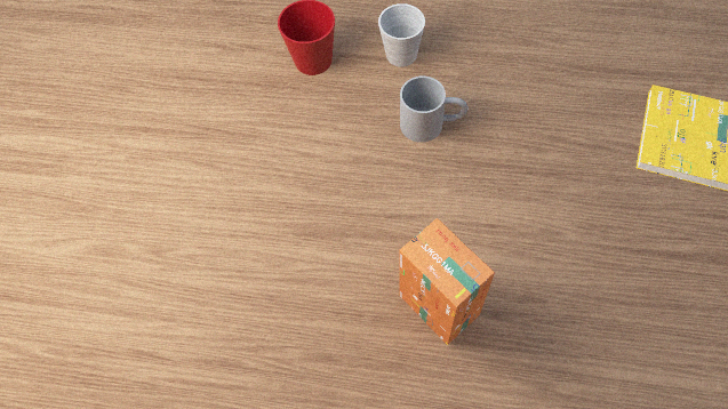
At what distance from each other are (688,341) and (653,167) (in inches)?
10.46

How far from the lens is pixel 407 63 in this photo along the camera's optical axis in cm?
110.3

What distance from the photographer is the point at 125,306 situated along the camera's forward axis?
3.087 feet

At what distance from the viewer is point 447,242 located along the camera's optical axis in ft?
2.554

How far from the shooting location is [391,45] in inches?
41.55

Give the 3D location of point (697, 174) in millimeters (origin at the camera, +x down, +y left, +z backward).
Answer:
(-45, -503, -969)

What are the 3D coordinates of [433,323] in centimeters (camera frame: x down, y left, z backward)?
(16.0, -9.3, -87.5)

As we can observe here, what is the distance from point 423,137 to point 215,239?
0.356 metres

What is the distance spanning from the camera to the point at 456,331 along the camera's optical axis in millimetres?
866

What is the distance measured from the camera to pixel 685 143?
994 millimetres

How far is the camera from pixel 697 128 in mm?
1004

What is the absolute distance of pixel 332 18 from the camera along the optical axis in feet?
3.441

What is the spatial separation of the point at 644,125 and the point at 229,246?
26.75 inches

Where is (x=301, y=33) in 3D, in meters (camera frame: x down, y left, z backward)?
(-0.290, 0.107, -1.107)

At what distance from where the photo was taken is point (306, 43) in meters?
1.020
